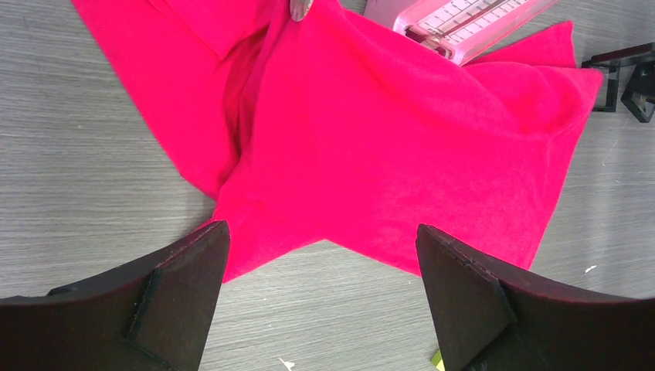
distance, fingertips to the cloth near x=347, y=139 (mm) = 169
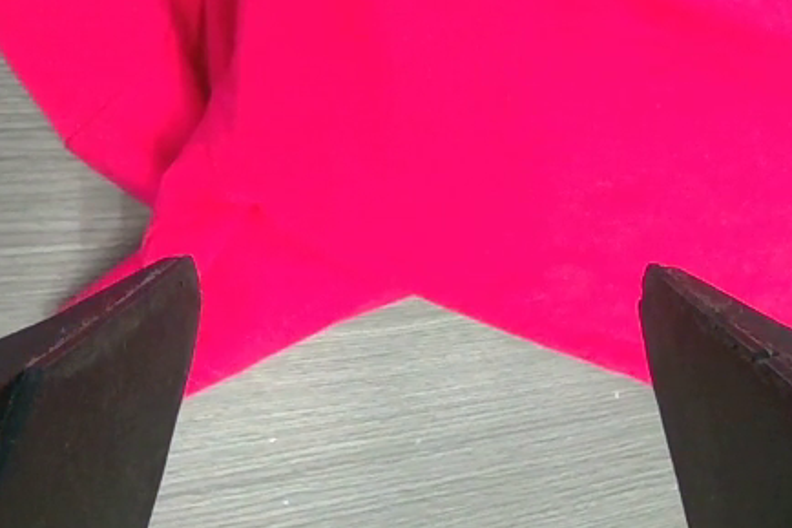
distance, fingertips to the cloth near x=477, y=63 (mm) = 184
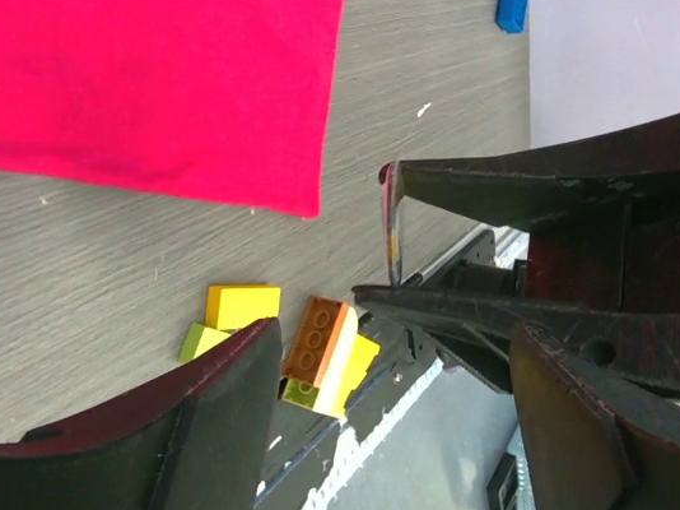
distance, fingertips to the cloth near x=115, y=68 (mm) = 213
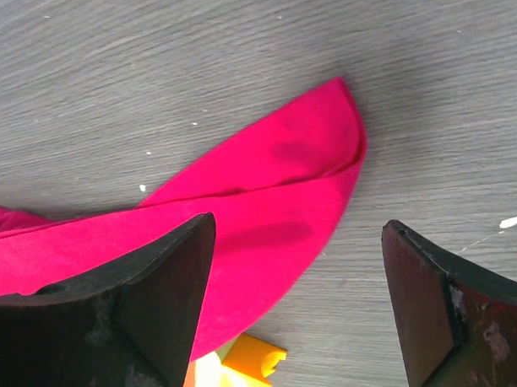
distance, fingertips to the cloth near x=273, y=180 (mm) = 67
